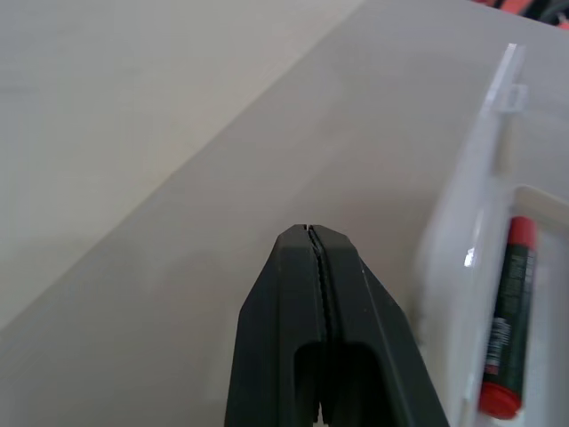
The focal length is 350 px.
Q1. How far does the spot at x=323, y=237 lie from the point of view of this shot?
Options: 14.2 cm | 24.5 cm | 8.2 cm
A1. 8.2 cm

Q2. Tell me the distance from the viewpoint to the spot at x=121, y=221.
Options: 28.0 cm | 16.9 cm | 46.4 cm | 10.2 cm
A2. 16.9 cm

Q3. Compute the depth of the spot at x=352, y=12 in camera coordinates.
Options: 84.6 cm | 36.5 cm | 128.8 cm | 55.5 cm
A3. 36.5 cm

Q4. Quick check: how far is the spot at x=221, y=141 from the spot at x=323, y=237?
Options: 9.5 cm | 15.4 cm
A4. 15.4 cm

Q5. Depth estimate for the spot at x=321, y=289, please.
Options: 6.8 cm | 3.9 cm
A5. 6.8 cm

Q6. Between the spot at x=269, y=103 and the spot at x=221, y=141, which is further from where the shot was taken?
Options: the spot at x=221, y=141 | the spot at x=269, y=103
A6. the spot at x=269, y=103

Q7. Is the spot at x=530, y=241 more distant from the camera than 7.3 cm?
Options: Yes | No
A7. Yes

Q8. distance the spot at x=321, y=289 and the spot at x=530, y=241
Options: 16.0 cm | 26.4 cm
A8. 16.0 cm

